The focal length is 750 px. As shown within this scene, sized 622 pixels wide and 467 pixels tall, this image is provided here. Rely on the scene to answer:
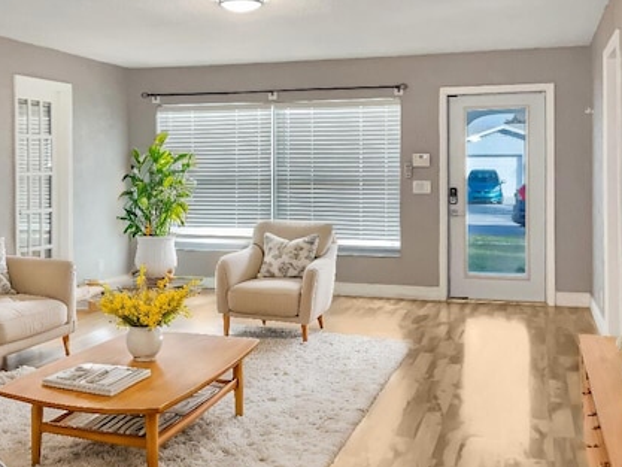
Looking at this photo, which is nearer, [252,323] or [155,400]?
[155,400]

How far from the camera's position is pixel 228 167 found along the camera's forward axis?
8.33 meters

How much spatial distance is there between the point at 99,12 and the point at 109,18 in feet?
0.68

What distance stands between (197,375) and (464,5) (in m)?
3.34

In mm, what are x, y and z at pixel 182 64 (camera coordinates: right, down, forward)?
(-1392, -1826, 8112)

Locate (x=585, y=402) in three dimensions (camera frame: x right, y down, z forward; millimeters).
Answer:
(1165, 719, 3277)

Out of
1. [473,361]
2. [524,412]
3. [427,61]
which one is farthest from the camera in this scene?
[427,61]

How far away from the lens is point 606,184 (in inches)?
215

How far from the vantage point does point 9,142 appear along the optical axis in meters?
6.38

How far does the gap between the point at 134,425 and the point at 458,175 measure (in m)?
5.05

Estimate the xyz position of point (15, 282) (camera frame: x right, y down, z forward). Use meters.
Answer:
(-2.09, 0.35, 5.19)

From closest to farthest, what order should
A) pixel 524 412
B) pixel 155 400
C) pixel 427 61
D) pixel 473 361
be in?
pixel 155 400, pixel 524 412, pixel 473 361, pixel 427 61

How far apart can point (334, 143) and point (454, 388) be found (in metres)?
3.96

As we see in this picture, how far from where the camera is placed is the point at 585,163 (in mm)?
7115

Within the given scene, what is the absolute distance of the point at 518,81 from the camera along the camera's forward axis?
7284 millimetres

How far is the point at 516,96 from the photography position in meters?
7.35

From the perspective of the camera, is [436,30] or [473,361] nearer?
[473,361]

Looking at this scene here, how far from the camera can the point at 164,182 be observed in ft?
25.7

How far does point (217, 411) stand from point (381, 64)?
15.5 feet

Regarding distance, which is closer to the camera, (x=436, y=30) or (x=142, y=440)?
(x=142, y=440)

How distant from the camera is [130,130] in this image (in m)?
8.43

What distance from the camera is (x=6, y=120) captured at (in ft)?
20.8

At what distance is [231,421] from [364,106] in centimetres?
470
